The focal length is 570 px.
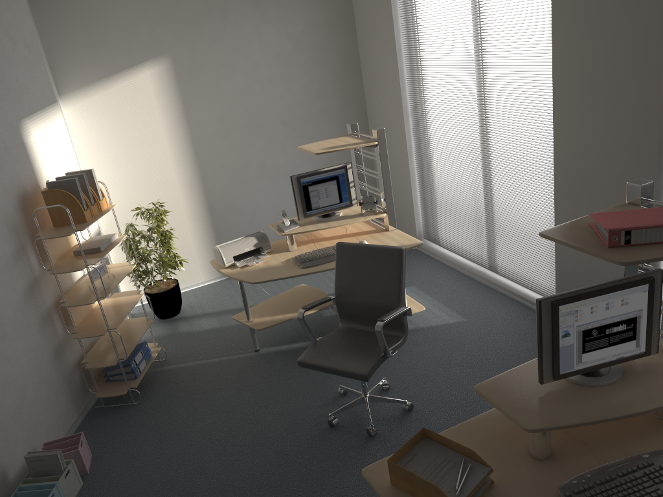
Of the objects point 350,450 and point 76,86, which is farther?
point 76,86

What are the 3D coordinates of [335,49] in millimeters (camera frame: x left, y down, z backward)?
(-44, -2088, -6023)

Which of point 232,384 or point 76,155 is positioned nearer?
point 232,384

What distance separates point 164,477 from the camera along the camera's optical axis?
347 centimetres

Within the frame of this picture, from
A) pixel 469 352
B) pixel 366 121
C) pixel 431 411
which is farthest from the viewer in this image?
pixel 366 121

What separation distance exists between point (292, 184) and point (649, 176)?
248 centimetres

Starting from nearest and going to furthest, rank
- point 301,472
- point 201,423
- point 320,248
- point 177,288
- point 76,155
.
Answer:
point 301,472 < point 201,423 < point 320,248 < point 76,155 < point 177,288

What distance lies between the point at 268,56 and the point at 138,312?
113 inches

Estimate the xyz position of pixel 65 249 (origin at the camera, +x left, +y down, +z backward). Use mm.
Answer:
(1926, 7, -4162)

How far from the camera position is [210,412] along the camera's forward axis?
4.02 meters

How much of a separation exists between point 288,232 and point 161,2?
2.53 m

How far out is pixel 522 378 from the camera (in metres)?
2.39

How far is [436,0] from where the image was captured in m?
4.75

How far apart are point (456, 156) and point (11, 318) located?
3.70 m

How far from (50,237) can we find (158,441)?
151cm

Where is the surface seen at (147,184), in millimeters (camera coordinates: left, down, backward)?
(1808, -632, -5636)

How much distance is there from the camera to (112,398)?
4.38 meters

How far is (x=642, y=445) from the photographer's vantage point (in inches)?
85.0

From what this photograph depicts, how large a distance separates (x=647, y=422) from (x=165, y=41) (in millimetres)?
4914

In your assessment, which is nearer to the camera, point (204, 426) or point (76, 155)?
point (204, 426)

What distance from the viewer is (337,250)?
373 cm

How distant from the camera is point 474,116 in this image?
15.6 feet

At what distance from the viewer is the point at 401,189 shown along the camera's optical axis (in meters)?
6.15
